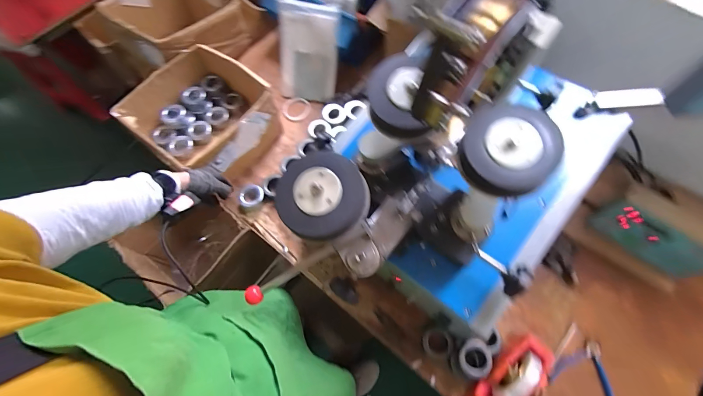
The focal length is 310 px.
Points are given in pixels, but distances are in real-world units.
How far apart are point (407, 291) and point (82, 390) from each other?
573mm

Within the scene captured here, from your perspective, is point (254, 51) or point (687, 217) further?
point (254, 51)

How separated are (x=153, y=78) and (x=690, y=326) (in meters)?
1.467

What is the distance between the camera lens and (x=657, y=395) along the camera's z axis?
25.47 inches

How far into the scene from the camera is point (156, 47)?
883 mm

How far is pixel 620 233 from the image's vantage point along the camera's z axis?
2.462ft

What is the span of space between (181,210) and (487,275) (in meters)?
0.554

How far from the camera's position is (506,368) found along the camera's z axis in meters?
0.629

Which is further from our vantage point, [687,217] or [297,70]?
[297,70]

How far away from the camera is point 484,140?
43.8 centimetres

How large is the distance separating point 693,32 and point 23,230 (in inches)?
44.88

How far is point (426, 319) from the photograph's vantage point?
2.397 feet

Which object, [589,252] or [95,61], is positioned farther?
[95,61]

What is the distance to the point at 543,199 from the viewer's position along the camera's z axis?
0.624 metres

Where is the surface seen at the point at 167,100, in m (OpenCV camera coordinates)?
(-0.561, -0.295, 0.944)

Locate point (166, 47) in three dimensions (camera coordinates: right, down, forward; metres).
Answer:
(-0.531, -0.432, 0.887)

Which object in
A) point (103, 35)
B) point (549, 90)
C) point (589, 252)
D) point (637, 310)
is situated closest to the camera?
point (549, 90)

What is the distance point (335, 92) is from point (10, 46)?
1.575m

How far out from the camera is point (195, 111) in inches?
38.44

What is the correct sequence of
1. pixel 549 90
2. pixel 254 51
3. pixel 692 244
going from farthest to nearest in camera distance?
pixel 254 51 > pixel 692 244 > pixel 549 90

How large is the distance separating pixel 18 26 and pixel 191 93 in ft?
3.993

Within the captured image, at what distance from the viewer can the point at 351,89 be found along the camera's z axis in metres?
0.990

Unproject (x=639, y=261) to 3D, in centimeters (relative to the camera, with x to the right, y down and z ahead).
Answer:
(70.4, 15.6, 75.8)
